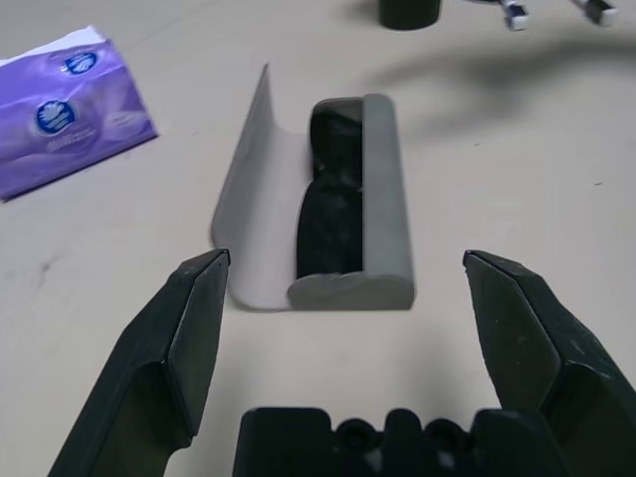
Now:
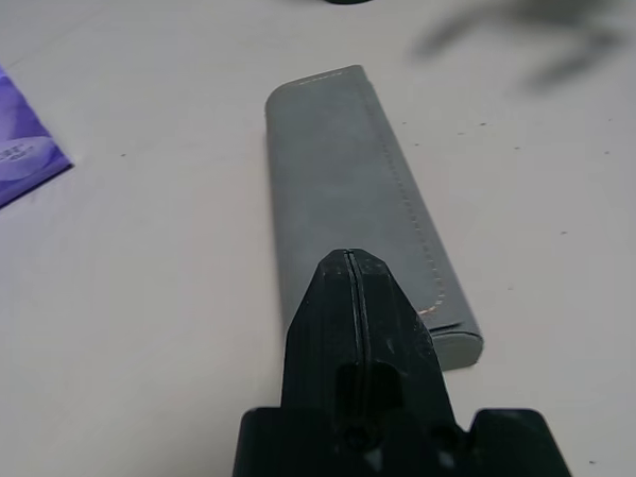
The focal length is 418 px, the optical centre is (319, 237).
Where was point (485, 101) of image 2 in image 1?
[483, 127]
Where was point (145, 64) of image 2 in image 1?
[224, 62]
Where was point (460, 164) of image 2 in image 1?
[446, 173]
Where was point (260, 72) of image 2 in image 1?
[312, 81]
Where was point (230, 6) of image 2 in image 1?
[301, 20]
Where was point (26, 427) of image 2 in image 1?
[109, 302]
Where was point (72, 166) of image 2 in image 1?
[158, 136]
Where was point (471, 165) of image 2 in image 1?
[455, 175]
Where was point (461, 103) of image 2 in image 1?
[463, 126]
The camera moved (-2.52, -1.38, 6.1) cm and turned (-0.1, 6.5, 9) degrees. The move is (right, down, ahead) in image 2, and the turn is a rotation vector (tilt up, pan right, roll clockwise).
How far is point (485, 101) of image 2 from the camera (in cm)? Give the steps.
In image 1: (483, 127)
Lens distortion: small
Corrected for the turn = (483, 127) rotated by (0.1, -6.5, -9) degrees = (412, 110)
Parallax in x = 412 − 485 = -73 px
Pixels from centre = 412 − 319 = 93 px
Depth = (focal length × move right − pixels from centre × move ahead) ÷ parallax = (418 × (-2.52) − 93 × 6.1) ÷ (-73) = (-1053.36 − 567.3) ÷ (-73) = -1620.66 ÷ (-73) = 22.2 cm
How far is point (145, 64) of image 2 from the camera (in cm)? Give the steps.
In image 1: (224, 62)
Lens distortion: small
Corrected for the turn = (224, 62) rotated by (0.1, -6.5, -9) degrees = (145, 76)
Parallax in y = 76 − 64 = 12 px
Pixels from centre = 76 − 237 = -161 px
Depth = (focal length × move down − pixels from centre × move ahead) ÷ parallax = (418 × (-1.38) − (-161) × 6.1) ÷ 12 = (-576.84 − (-982.1)) ÷ 12 = 405.26 ÷ 12 = 33.8 cm
